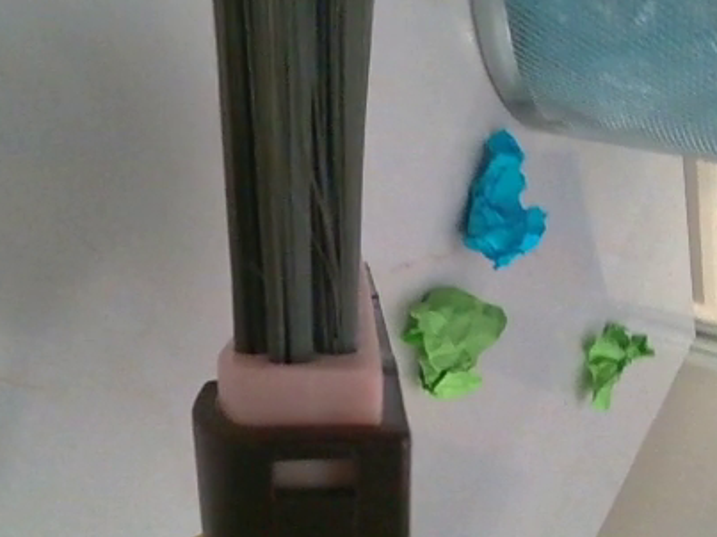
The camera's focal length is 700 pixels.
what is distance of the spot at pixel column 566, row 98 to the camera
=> Close to 32.8 cm.
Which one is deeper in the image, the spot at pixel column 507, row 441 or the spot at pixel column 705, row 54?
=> I think the spot at pixel column 507, row 441.
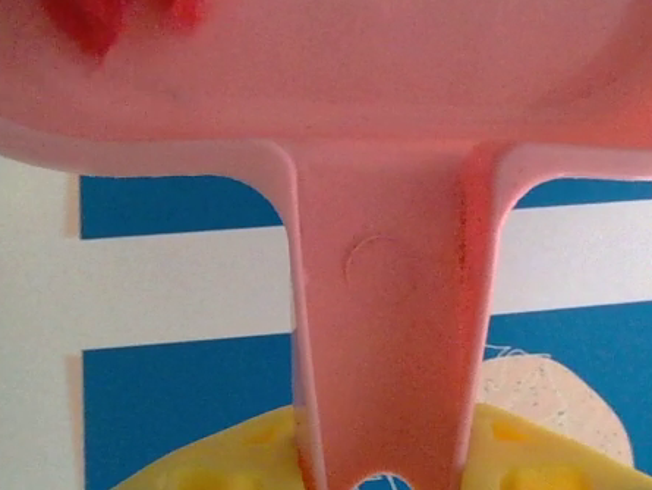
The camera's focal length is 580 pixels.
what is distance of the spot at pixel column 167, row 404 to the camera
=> Close to 59.9 cm.
